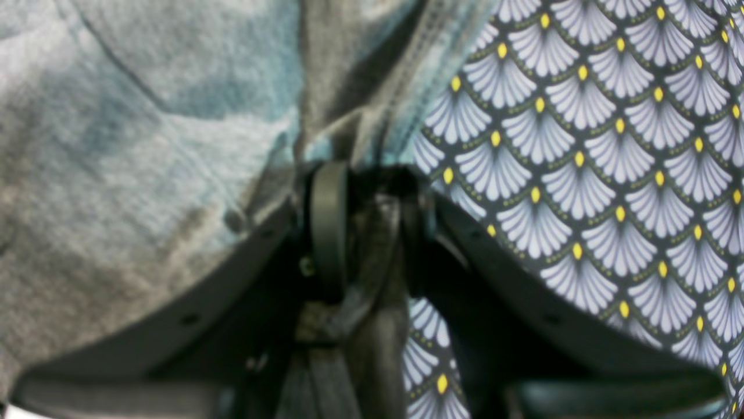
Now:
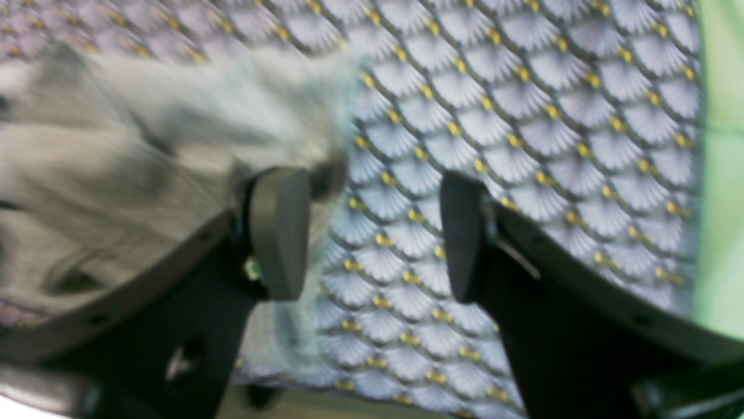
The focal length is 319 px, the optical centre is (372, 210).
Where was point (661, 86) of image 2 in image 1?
out of view
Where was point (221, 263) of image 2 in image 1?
on the gripper
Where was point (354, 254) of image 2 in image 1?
hidden
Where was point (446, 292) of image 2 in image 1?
hidden
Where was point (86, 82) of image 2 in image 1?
out of view
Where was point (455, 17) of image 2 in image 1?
out of view
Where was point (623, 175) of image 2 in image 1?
out of view
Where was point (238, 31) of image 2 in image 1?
out of view
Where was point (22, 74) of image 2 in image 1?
out of view
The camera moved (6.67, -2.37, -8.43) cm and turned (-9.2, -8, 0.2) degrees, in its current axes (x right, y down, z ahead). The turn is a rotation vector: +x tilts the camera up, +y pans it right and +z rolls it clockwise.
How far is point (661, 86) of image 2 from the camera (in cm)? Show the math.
Same point in image 1: out of view, so can't triangulate
Depth: about 19.4 cm
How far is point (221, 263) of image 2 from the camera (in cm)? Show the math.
Same point in image 1: it moves with the camera, so can't triangulate
Depth: about 7.8 cm
